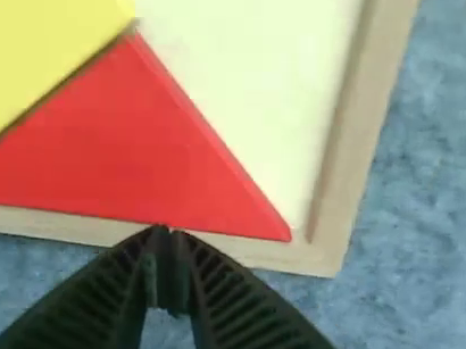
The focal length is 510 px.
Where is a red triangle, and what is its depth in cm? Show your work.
Pixel: (117, 144)
Opposite edges: (116, 218), (139, 38)
Apparent size = sqrt((139 - 116)^2 + (218 - 38)^2) = 181 px
True size ≈ 4.8 cm
Depth = focal length * true size / apparent size = 510 * 4.8 / 181 = 13.5 cm
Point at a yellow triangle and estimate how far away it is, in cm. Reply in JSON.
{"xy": [22, 5], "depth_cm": 11.6}
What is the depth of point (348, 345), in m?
0.159
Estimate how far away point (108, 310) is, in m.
0.095
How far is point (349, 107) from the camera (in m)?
0.125
